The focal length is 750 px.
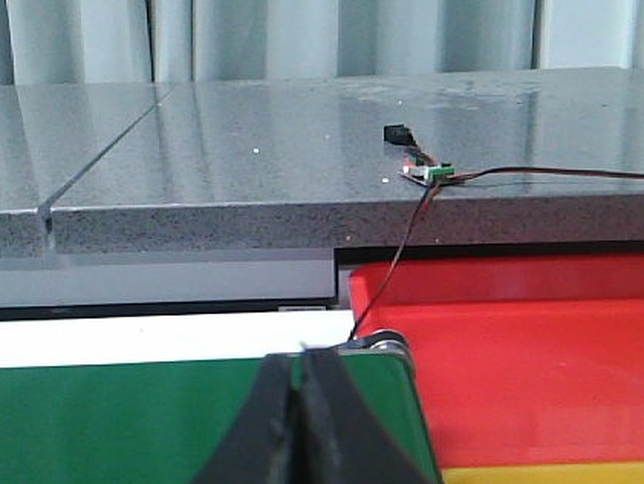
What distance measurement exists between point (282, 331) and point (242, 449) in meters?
0.503

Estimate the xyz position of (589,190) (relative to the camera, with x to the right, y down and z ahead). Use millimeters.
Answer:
(202, -39, 578)

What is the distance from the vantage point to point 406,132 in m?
0.735

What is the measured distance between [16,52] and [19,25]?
0.043m

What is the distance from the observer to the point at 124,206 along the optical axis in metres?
0.572

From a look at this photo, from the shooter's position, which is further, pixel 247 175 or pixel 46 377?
pixel 247 175

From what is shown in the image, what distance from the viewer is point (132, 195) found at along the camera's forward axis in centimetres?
60.1

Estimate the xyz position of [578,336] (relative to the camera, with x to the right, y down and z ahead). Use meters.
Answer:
(0.185, 0.067, 0.560)

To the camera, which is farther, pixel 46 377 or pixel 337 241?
pixel 337 241

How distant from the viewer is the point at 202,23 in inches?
45.00

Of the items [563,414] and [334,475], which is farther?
[563,414]

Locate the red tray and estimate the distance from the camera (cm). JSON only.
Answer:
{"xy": [603, 346], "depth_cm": 54.5}

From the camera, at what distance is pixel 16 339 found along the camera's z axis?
0.584m

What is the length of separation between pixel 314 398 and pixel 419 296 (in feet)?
1.697

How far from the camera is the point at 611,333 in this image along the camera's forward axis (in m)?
0.564

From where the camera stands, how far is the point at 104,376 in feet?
1.291

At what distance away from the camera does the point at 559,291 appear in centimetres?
60.7

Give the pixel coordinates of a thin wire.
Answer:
(392,270)

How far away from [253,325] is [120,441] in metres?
0.256
